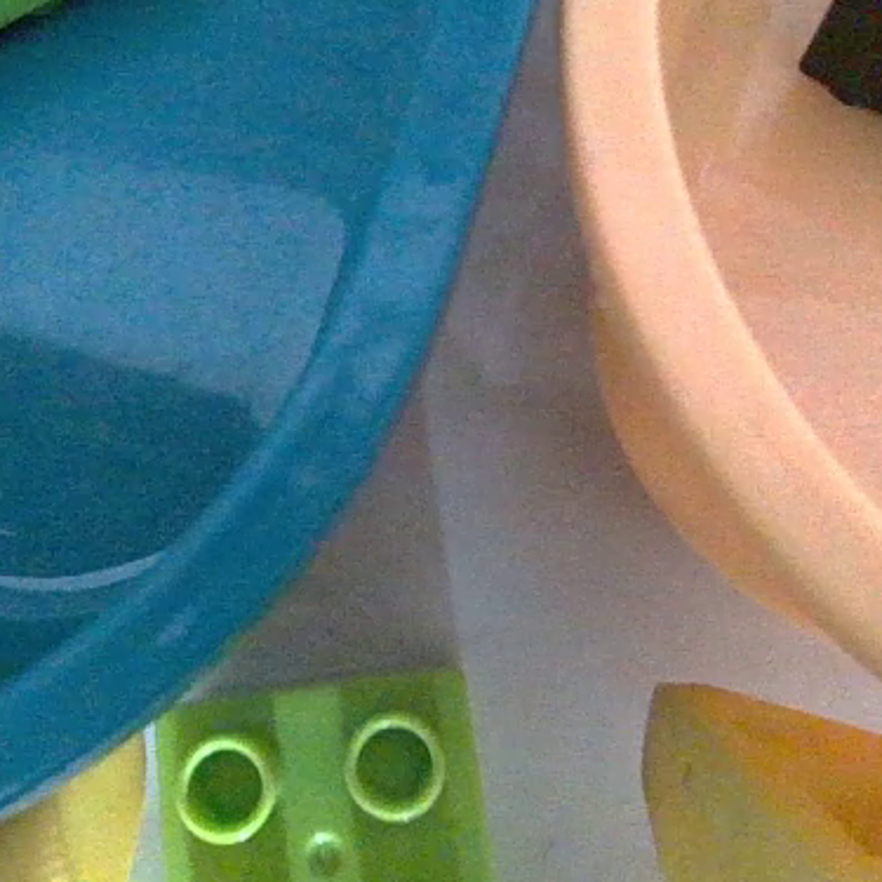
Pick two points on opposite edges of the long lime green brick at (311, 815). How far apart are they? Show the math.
Physical size ≈ 3.6 cm
Opposite edges: (164, 826), (480, 803)
Size in the image = √((480 - 164)² + (826 - 803)²) = 317 px
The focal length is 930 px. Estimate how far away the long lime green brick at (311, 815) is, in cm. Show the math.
Depth = focal length · physical size / size in the image = 930 · 3.6 / 317 = 10.6 cm
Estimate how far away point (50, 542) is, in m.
0.11
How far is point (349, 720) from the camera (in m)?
0.11
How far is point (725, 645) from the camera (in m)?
0.11
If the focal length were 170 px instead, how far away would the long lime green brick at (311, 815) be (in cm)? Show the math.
Depth = focal length · physical size / size in the image = 170 · 3.6 / 317 = 1.9 cm
